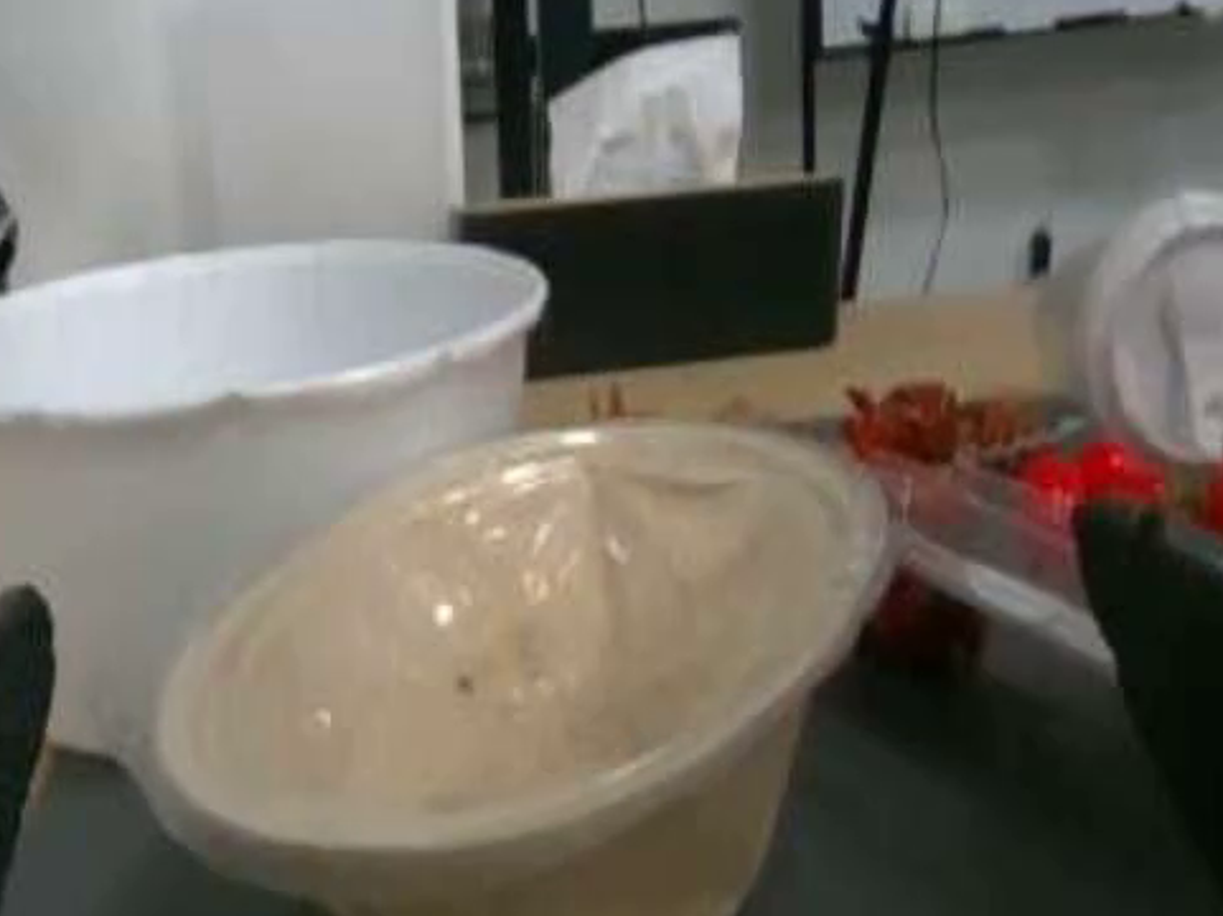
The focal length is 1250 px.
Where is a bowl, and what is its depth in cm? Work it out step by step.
Position in the image: (491, 726)
Opposite edges: (345, 521), (767, 844)
Size in the image = √((767 - 345)² + (844 - 521)²) = 531 px
True size ≈ 12.4 cm
Distance from the camera = focal length · true size / size in the image = 1250 · 12.4 / 531 = 29.2 cm
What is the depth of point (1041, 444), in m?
0.459
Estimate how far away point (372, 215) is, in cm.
77.0
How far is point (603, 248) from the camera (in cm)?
70.9
